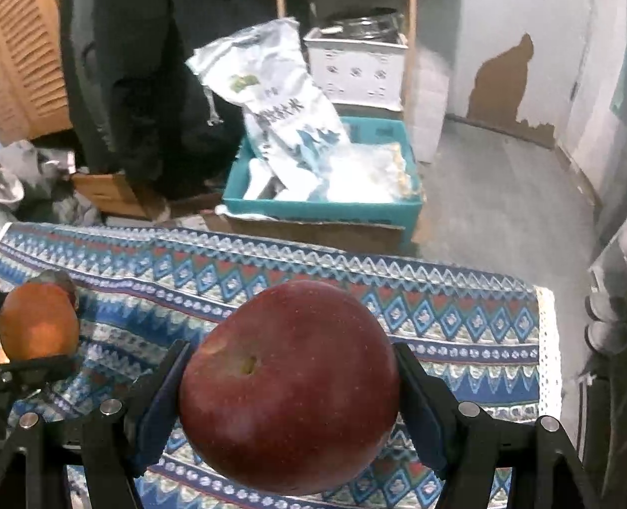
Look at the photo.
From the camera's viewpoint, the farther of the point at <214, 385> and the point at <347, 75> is the point at <347, 75>.
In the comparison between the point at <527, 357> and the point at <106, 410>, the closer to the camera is the point at <106, 410>.
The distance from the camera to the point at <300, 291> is 9.8 centimetres.
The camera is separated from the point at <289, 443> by 7.1 centimetres.
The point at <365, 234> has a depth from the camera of 55.0 centimetres.
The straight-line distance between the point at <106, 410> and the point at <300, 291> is 7.1 centimetres.
